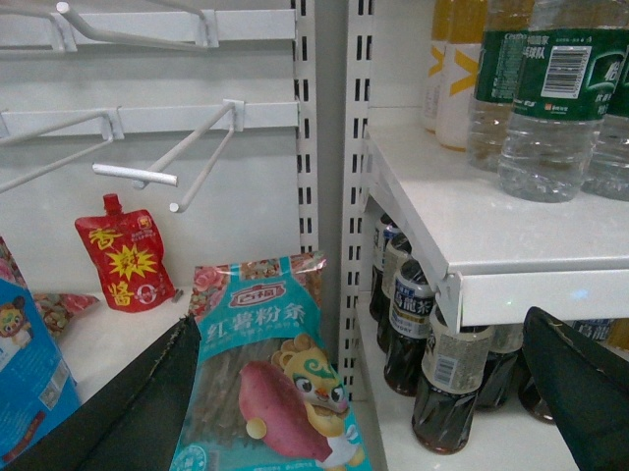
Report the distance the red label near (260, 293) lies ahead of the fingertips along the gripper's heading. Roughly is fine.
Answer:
The fingertips would draw even with the red label near (260, 293) after a forward move of 351 millimeters.
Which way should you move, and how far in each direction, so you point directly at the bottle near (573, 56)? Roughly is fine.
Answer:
To face the bottle near (573, 56) head-on, the hand should translate 153 millimeters to the right and 48 millimeters up.
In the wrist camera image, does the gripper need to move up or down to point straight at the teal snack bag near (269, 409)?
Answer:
Going by the hand-eye camera, the hand must shift toward the teal snack bag near (269, 409) down.
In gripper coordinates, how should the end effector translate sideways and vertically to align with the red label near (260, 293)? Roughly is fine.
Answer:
The alignment correction needed for the red label near (260, 293) in gripper coordinates is 92 millimeters to the left and 257 millimeters down.
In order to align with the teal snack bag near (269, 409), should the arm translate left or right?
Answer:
Relative to my fingers, the teal snack bag near (269, 409) is on my left.
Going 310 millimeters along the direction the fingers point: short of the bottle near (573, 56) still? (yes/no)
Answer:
No
